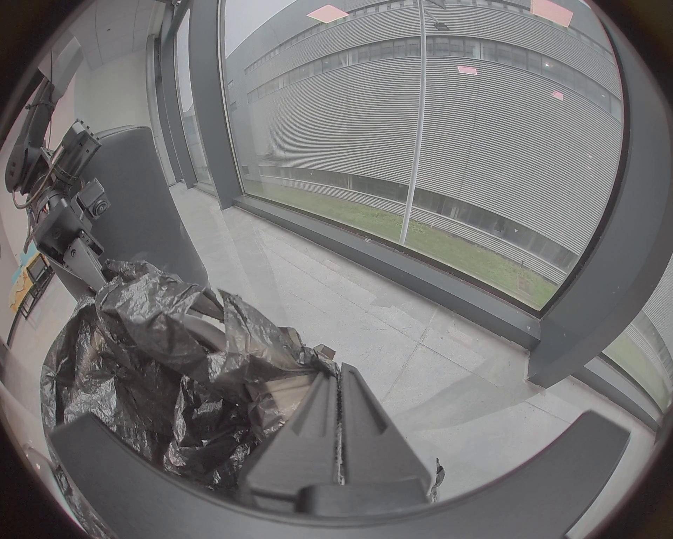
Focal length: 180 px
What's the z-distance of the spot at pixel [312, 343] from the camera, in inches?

approx. 14.2 in

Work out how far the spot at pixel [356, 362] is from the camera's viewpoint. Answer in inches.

approx. 12.3 in

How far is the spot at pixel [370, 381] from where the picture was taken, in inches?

approx. 11.1 in

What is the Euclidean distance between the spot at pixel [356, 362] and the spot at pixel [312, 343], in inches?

approx. 4.0 in

